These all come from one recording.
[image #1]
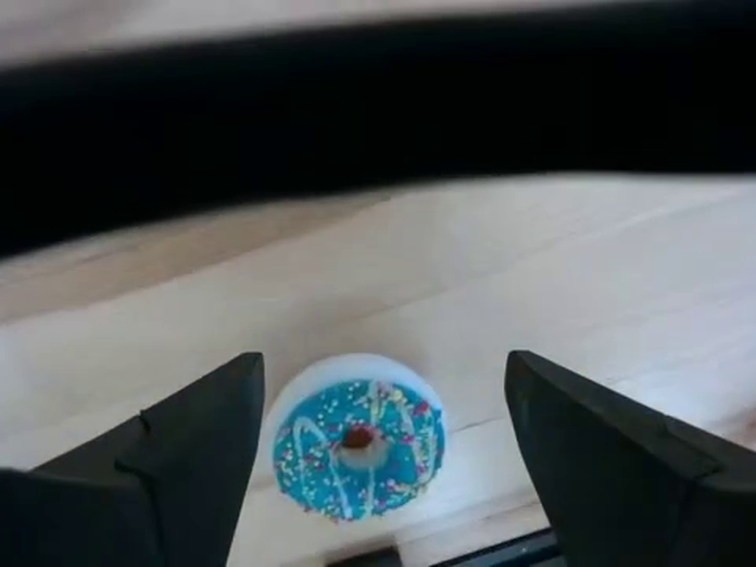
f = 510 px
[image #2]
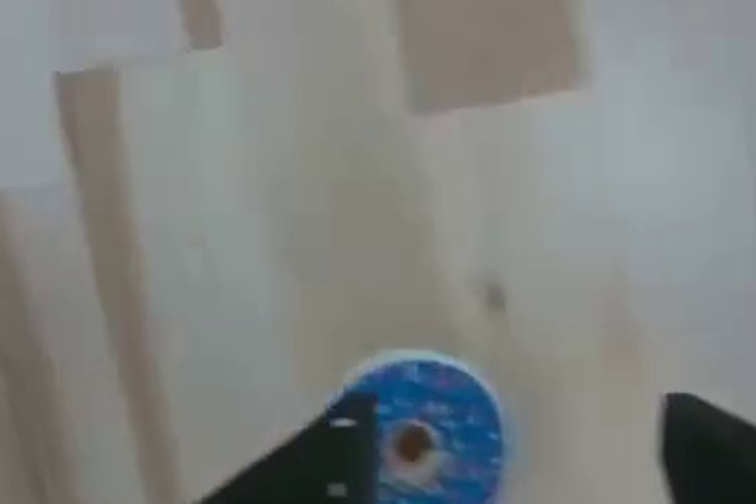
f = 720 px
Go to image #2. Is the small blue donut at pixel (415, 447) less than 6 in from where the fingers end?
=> yes
